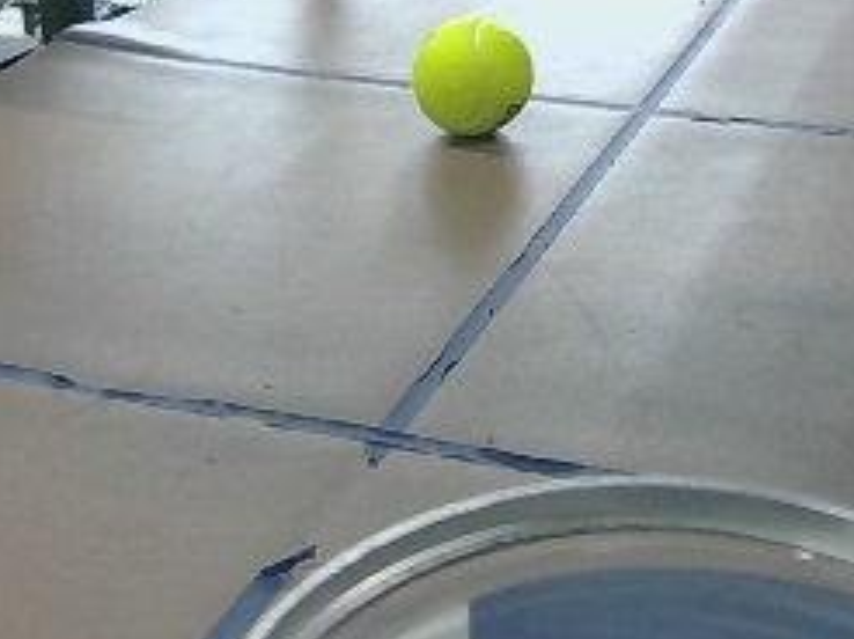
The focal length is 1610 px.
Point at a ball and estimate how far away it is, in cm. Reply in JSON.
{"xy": [470, 67], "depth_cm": 88.1}
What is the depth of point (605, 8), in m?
1.20
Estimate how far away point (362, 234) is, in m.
0.78
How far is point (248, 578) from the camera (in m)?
0.51
